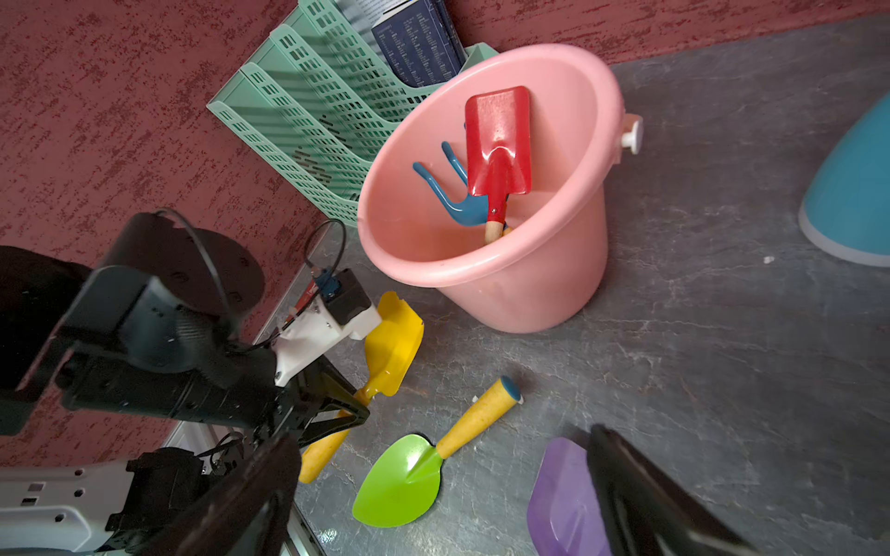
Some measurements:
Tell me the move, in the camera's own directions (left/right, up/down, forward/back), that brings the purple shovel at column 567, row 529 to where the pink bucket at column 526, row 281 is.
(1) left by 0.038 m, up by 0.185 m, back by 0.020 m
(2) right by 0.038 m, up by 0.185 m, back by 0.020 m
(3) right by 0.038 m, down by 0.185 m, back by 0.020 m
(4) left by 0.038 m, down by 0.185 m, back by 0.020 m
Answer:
(1) left by 0.038 m, up by 0.185 m, back by 0.020 m
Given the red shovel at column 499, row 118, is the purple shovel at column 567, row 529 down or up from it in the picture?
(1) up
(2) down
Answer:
(2) down
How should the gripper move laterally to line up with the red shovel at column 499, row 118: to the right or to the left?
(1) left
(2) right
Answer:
(2) right
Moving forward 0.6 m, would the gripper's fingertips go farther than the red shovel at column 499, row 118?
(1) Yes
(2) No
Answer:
(1) Yes
